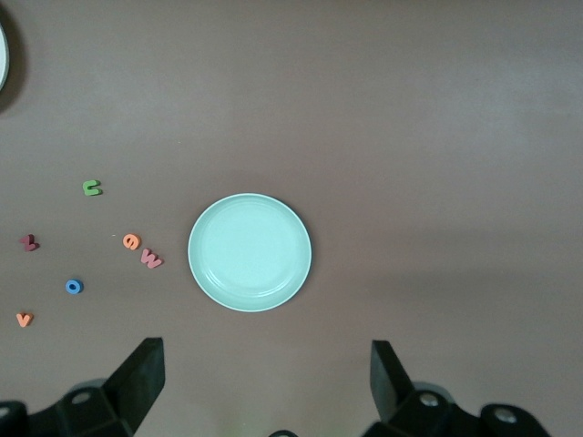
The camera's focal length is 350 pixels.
How far ahead of your fingertips is the plate at (250,248), counting only the way the gripper faces?
a) 42.1 cm
b) 21.4 cm
c) 82.8 cm
Answer: a) 42.1 cm
can u tell if the plate at (250,248) is left or right of gripper
a) left
b) right
Answer: a) left
